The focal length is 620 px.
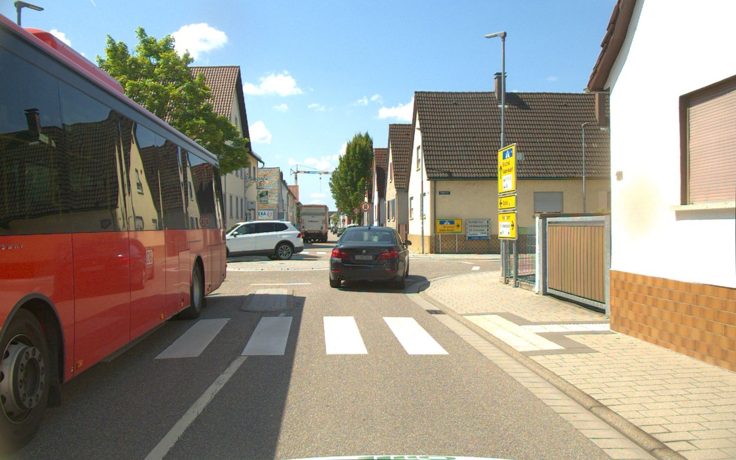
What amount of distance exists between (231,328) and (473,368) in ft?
13.0

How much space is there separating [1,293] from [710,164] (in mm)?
6777

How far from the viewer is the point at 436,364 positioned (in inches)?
273

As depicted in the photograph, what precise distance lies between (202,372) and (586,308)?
7451 mm

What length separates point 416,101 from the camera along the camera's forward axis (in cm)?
3598

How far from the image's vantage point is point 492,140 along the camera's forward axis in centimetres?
3451

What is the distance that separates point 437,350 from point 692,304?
117 inches

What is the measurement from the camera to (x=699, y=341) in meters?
6.90

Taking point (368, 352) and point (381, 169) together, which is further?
point (381, 169)

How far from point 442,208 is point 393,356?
25646 mm

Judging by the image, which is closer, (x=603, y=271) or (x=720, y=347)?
(x=720, y=347)

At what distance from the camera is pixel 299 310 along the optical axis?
11.1m

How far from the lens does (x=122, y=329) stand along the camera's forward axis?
6.25 meters

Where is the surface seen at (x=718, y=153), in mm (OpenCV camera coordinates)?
(3692, -744, 6640)

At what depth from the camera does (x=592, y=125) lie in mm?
35595

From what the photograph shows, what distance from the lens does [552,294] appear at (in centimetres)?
1333

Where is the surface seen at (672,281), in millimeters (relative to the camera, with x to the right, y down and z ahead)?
(3565, 635, 7398)

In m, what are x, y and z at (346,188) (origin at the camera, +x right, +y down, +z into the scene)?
(-2.64, -3.47, 59.14)

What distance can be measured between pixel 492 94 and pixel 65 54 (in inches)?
1303

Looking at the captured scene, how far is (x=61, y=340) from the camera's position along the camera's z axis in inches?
193

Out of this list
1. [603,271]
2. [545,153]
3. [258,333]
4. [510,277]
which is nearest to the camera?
[258,333]

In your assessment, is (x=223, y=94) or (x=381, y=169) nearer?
(x=223, y=94)

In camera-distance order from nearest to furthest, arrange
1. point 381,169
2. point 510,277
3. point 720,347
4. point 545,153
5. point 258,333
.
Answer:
point 720,347
point 258,333
point 510,277
point 545,153
point 381,169
